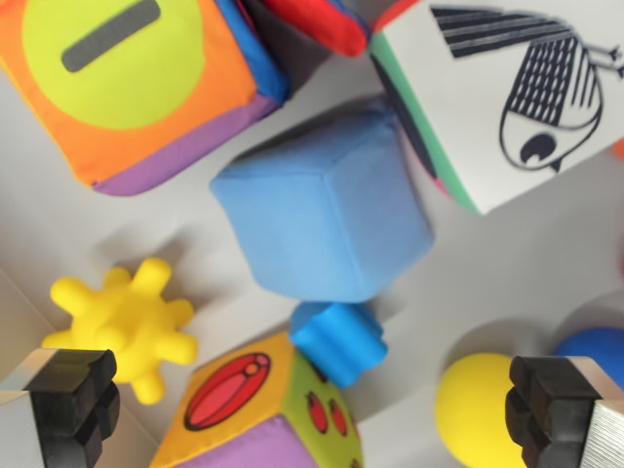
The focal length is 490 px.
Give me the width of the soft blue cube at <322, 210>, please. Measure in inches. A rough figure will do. About 4 in, judging by the image.
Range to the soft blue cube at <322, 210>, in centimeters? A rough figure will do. Maybe 21 cm.
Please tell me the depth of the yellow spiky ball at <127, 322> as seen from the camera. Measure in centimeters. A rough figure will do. The yellow spiky ball at <127, 322> sits about 23 cm away.
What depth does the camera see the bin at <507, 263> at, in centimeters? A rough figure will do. The bin at <507, 263> sits about 27 cm away.
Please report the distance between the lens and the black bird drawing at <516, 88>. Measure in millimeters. 171 mm, roughly.
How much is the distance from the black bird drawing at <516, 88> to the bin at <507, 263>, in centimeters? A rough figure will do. Best guess: 13 cm.
